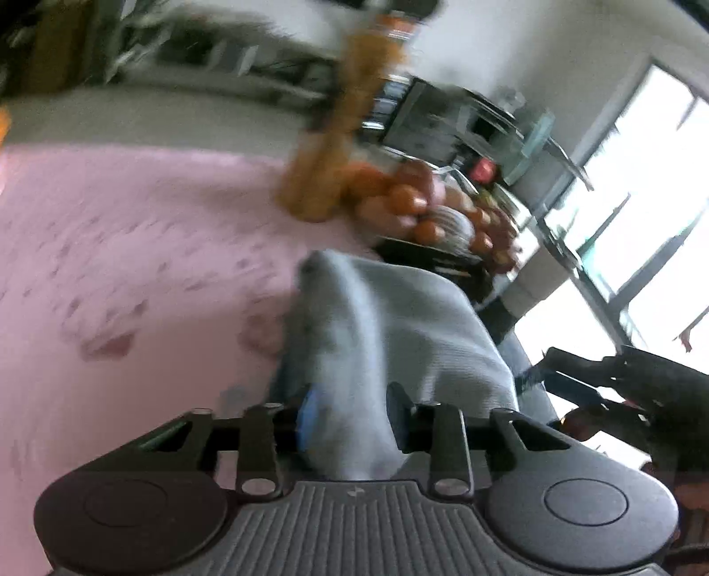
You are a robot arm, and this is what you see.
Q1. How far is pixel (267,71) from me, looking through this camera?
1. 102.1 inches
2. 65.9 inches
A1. 2

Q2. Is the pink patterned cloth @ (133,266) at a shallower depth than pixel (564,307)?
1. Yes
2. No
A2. 1

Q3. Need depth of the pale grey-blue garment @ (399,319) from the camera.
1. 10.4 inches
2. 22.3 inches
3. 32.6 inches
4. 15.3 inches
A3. 1

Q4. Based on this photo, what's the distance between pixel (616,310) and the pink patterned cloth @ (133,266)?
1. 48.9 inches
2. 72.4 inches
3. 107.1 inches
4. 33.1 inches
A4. 3

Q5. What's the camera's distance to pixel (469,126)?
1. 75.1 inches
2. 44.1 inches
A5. 1

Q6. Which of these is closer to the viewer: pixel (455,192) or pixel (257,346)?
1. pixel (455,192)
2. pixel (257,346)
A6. 2

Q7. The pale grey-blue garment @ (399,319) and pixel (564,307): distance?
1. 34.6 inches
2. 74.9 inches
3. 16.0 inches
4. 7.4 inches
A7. 2

